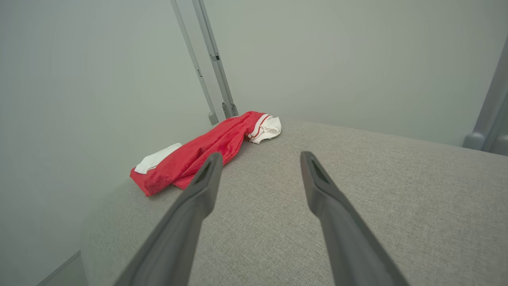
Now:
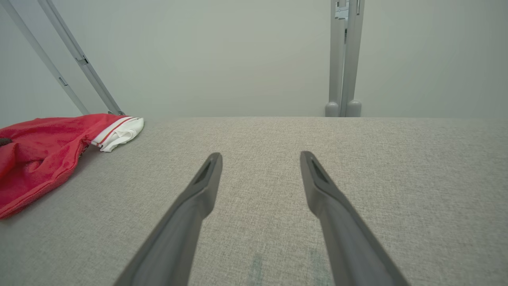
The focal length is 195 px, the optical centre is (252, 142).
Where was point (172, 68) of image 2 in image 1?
[293, 72]
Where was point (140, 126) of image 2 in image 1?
[280, 125]
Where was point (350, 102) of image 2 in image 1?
[501, 137]
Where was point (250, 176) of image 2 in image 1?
[430, 204]
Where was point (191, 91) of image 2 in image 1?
[306, 95]
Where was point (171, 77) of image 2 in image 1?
[290, 80]
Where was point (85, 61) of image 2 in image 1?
[217, 57]
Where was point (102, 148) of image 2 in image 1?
[251, 140]
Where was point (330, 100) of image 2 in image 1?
[475, 130]
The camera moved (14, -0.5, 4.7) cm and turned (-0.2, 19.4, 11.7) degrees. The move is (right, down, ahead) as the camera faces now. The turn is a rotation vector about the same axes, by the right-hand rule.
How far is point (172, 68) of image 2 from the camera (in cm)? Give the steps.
Same point in image 1: (293, 72)
Lens distortion: small
Without the rotation = (293, 72) rotated by (0.2, -19.4, -11.7) degrees = (212, 71)
Disparity in x = 212 - 172 = 40 px
Pixels from centre = 212 - 252 = -40 px
Depth = (focal length · move right - pixels from centre · move ahead) / disparity = (195 · 14 - (-40) · 4.7) / 40 = (2730 - (-188)) / 40 = 2918 / 40 = 73.0 cm
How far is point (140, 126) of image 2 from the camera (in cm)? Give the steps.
Same point in image 1: (280, 125)
Lens distortion: small
Without the rotation = (280, 125) rotated by (0.2, -19.4, -11.7) degrees = (210, 126)
Disparity in x = 210 - 140 = 70 px
Pixels from centre = 210 - 252 = -42 px
Depth = (focal length · move right - pixels from centre · move ahead) / disparity = (195 · 14 - (-42) · 4.7) / 70 = (2730 - (-197.4)) / 70 = 2927.4 / 70 = 41.8 cm
